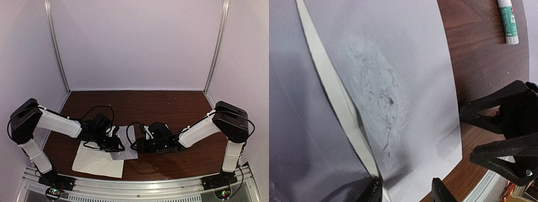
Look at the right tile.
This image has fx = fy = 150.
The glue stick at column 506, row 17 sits 26.7 cm from the gripper's fingertips.
